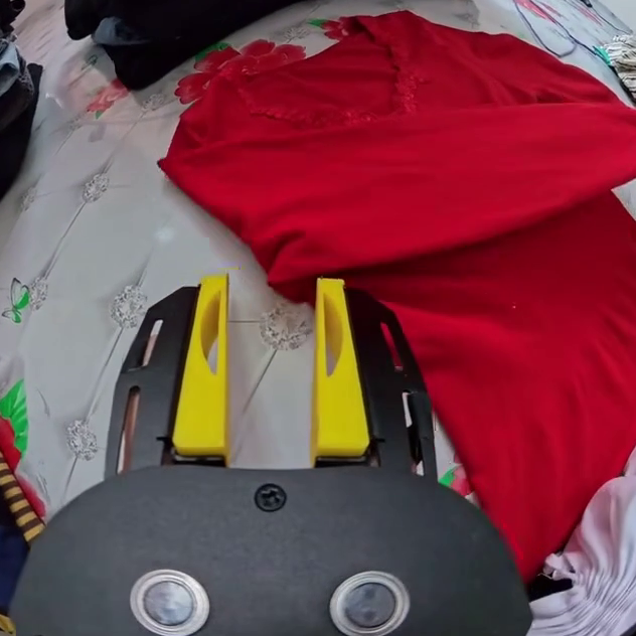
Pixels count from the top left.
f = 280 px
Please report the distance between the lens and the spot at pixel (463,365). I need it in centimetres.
18.9

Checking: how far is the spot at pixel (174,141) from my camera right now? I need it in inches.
8.0

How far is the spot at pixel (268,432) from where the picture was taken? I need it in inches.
7.4

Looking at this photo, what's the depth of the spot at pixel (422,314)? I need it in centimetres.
19.1

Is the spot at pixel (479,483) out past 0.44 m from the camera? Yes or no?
No

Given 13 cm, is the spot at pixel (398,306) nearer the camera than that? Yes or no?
No

